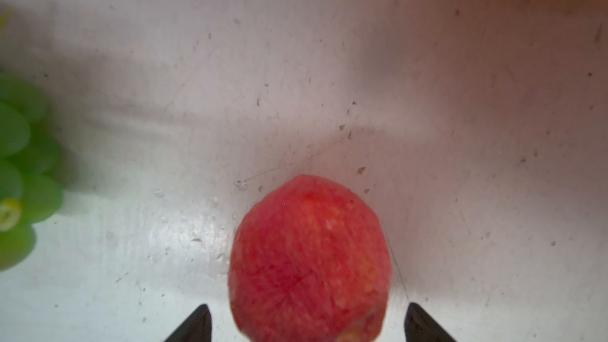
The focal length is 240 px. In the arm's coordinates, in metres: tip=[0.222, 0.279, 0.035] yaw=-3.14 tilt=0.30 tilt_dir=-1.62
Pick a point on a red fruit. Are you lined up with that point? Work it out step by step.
Red fruit: pixel (290, 240)
Where the gripper would land: (309, 317)
Gap right in the image ≈ -0.007 m
Gap up in the image ≈ 0.036 m
Image right, in the arm's axes = (cos(yaw), sin(yaw)) = (cos(-3.14), sin(-3.14)) = (-1.000, -0.002)
Image up, in the arm's axes = (-sin(yaw), cos(yaw)) = (0.002, -1.000)
Move = gap right × image right + gap up × image up = -0.007 × (-1.000, -0.002) + 0.036 × (0.002, -1.000) = (0.007, -0.036) m
Target = tip + move = (0.222, 0.279) + (0.007, -0.036) = (0.229, 0.243) m
Length of the move = √(0.007² + (-0.036)²) = 0.037 m
Lined up (within 0.02 m)? 0.037 ≥ 0.02, so no
